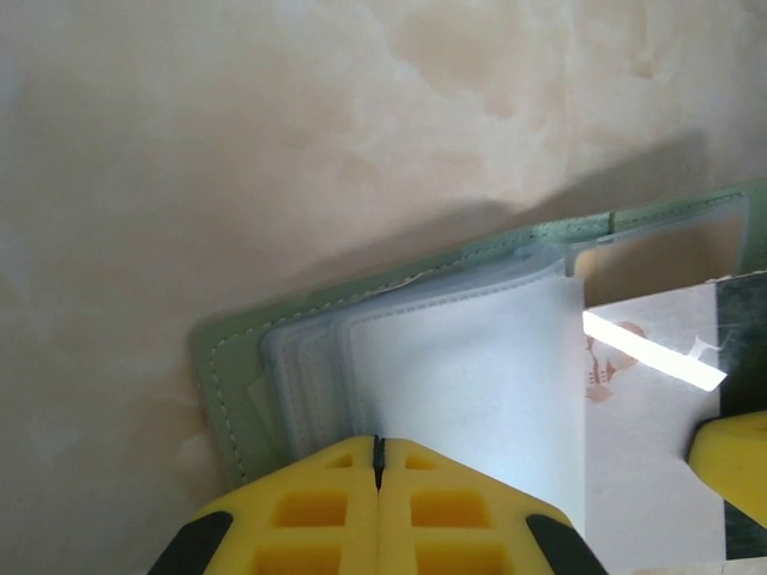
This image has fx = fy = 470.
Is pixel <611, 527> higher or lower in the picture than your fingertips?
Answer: lower
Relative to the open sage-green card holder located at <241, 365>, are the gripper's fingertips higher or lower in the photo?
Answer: lower
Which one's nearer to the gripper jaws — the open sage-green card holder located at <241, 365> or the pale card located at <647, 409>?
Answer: the open sage-green card holder
